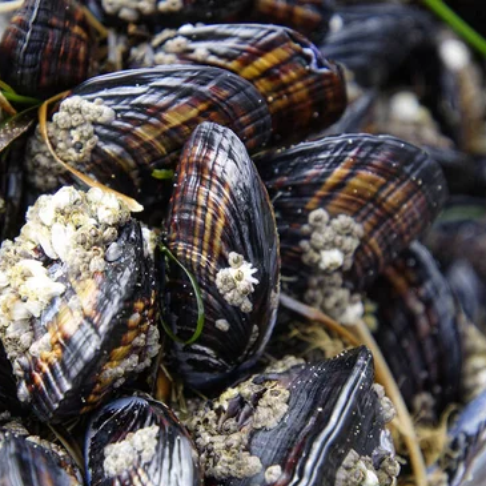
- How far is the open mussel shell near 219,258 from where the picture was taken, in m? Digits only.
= 0.304
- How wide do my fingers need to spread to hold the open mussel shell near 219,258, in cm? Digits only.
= 3.0
